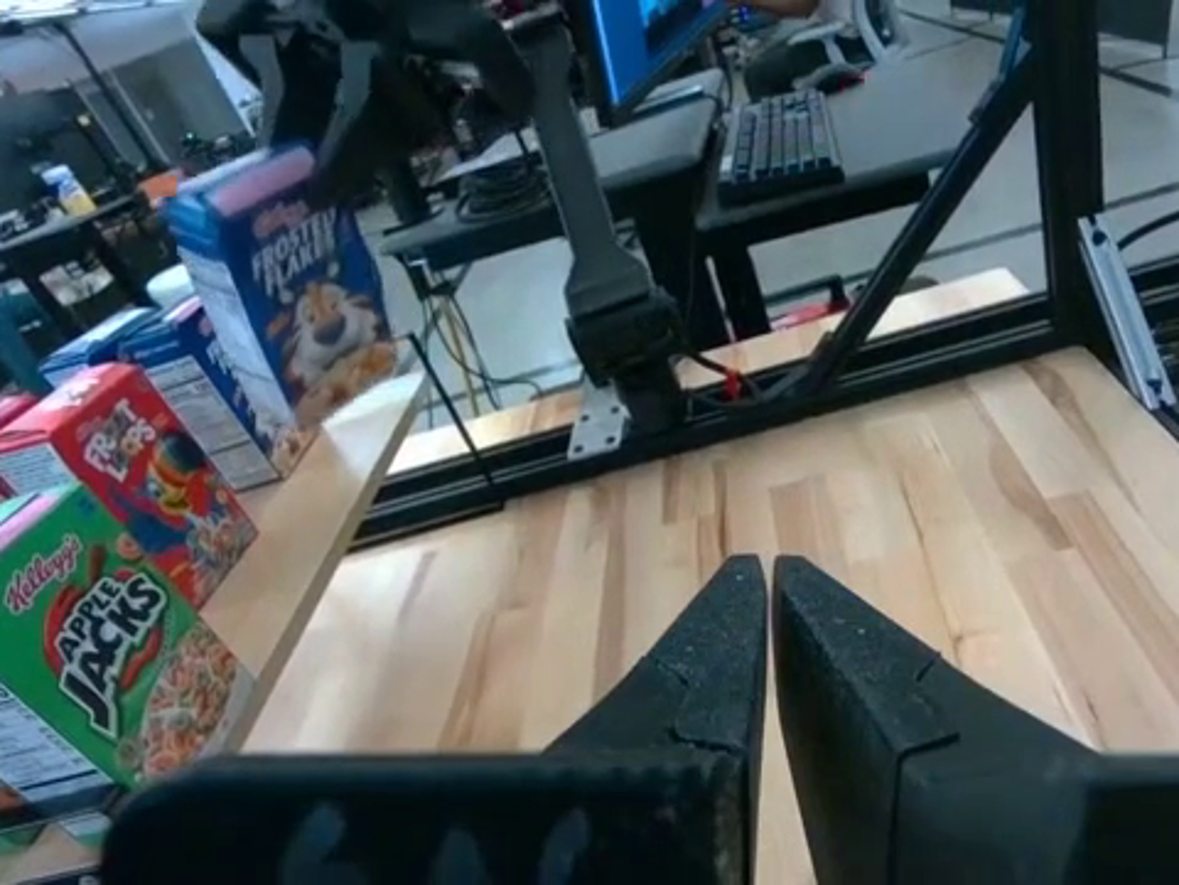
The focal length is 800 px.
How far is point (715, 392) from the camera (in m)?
0.720
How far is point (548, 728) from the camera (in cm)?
48.7
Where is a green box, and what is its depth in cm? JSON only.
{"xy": [74, 677], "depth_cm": 27.9}
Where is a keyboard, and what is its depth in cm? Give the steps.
Pixel: (777, 156)
Edge pixels: (723, 157), (831, 133)
Size in the image = √((831 - 723)² + (157 - 133)²) = 111 px
Physical size ≈ 15.0 cm
Distance = focal length × physical size / size in the image = 800 × 15.0 / 111 = 108.1 cm
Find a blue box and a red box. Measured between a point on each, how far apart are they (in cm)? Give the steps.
Blue box: pixel (276, 256), depth ≈ 35.5 cm
Red box: pixel (101, 438), depth ≈ 39.8 cm
Gap in the image plane ≈ 13.8 cm
Depth gap = 39.8 - 35.5 = 4.3 cm
Straight-line distance = √(gap in the image plane² + depth gap²) = √(13.8² + 4.3²) = 14.5 cm
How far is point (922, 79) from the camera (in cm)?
128.9
